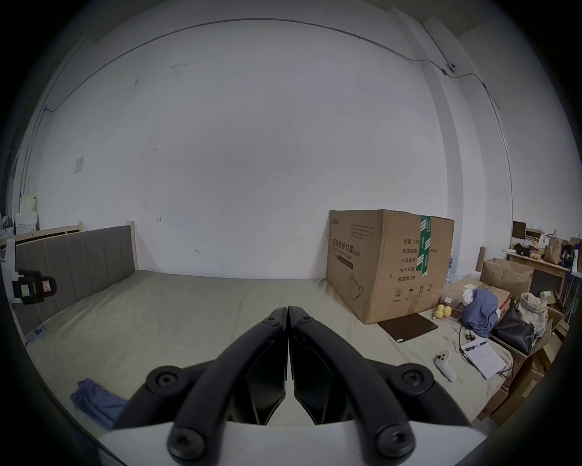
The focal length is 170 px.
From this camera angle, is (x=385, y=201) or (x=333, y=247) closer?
(x=333, y=247)

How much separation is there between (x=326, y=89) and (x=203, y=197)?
127.5cm

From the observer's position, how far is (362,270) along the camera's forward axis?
0.73m

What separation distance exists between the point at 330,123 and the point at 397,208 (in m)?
0.87

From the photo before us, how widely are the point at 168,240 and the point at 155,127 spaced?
36.21 inches

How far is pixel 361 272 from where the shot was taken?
0.74 meters

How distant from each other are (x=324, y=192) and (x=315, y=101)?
2.400 feet

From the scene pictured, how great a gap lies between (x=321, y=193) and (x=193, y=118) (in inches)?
44.05

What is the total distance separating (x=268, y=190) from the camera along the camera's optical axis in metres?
1.12

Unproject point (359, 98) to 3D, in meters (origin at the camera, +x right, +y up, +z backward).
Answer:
(0.579, 1.141, -1.106)

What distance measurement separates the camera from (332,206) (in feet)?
3.90

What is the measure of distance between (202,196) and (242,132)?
52.6 cm

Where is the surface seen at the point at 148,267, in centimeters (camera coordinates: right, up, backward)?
(-112.4, -26.7, -104.5)

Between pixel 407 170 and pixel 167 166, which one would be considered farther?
pixel 407 170

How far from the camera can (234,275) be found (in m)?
1.15

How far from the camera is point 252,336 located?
0.232 feet

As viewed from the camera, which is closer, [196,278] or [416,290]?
[416,290]

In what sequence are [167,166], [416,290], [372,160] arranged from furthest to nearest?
[372,160] > [167,166] > [416,290]

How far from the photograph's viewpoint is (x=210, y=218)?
1.09 m

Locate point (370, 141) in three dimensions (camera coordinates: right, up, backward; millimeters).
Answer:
(630, 730, -1162)

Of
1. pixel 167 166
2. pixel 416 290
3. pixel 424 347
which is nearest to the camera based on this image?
pixel 424 347

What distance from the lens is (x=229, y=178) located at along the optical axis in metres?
1.08

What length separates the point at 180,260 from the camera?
1.08 meters
